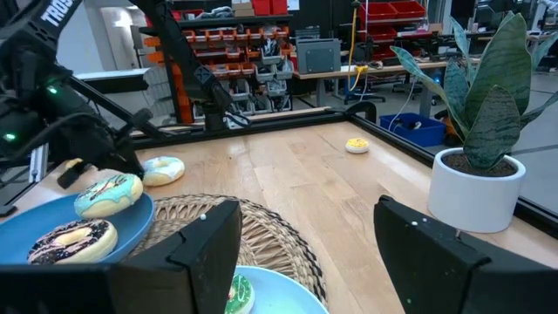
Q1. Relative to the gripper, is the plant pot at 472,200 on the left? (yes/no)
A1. no

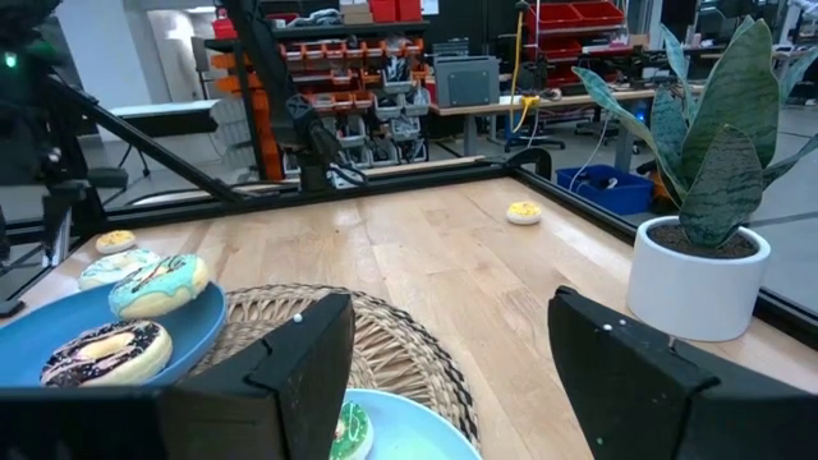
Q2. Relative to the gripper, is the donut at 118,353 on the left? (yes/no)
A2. yes

